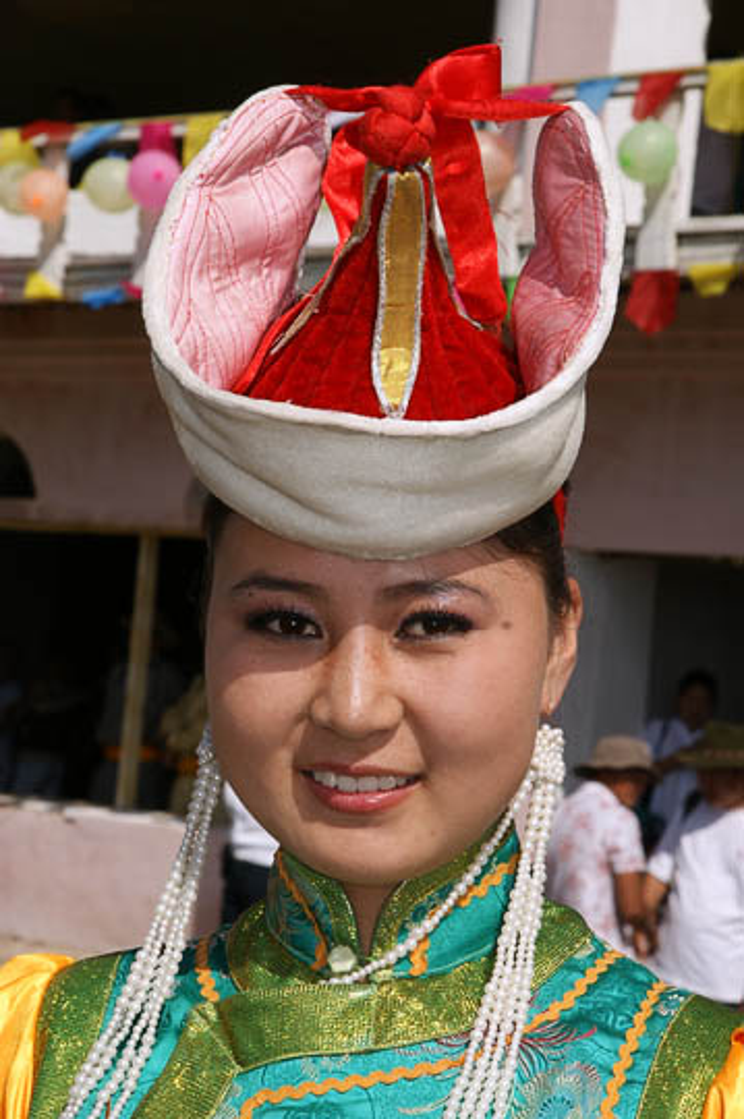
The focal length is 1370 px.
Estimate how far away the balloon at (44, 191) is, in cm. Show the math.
Endpoints: (44, 167), (44, 223)
Real span: about 28.0 cm
Apparent span = 223 - 167 = 56 px
Distance from the camera = focal length * real span / apparent span = 1370 * 28.0 / 56 = 685.0 cm
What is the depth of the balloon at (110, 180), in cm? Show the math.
Endpoints: (111, 155), (111, 213)
Real span: about 27.5 cm
Apparent span = 213 - 155 = 58 px
Distance from the camera = focal length * real span / apparent span = 1370 * 27.5 / 58 = 649.6 cm
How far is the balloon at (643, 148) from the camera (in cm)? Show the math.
Endpoints: (649, 118), (649, 187)
Real span: about 28.0 cm
Apparent span = 187 - 118 = 69 px
Distance from the camera = focal length * real span / apparent span = 1370 * 28.0 / 69 = 555.9 cm
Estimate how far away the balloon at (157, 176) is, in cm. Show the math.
Endpoints: (154, 149), (154, 210)
Real span: about 27.8 cm
Apparent span = 210 - 149 = 61 px
Distance from the camera = focal length * real span / apparent span = 1370 * 27.8 / 61 = 624.4 cm
